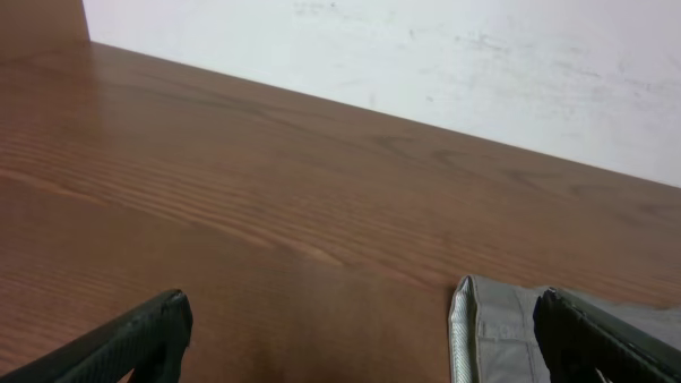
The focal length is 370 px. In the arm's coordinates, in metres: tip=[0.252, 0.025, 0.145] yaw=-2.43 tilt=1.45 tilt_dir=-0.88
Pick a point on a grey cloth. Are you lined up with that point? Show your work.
Grey cloth: at (496, 356)
Spot straight below the gripper: below the image
Gap right in the image ≈ 0.133 m
Gap up in the image ≈ 0.093 m
Image right, in the arm's axes = (cos(yaw), sin(yaw)) = (cos(-2.43), sin(-2.43)) = (-0.757, -0.653)
Image up, in the arm's axes = (-sin(yaw), cos(yaw)) = (0.653, -0.757)
Move = gap right · image right + gap up · image up = 0.133 · (-0.757, -0.653) + 0.093 · (0.653, -0.757) = (-0.040, -0.157) m
Target = tip + move = (0.252, 0.025) + (-0.040, -0.157) = (0.212, -0.132) m
Distance to move = √((-0.040)² + (-0.157)²) = 0.162 m
Lined up (within 0.02 m)? 0.162 ≥ 0.02, so no
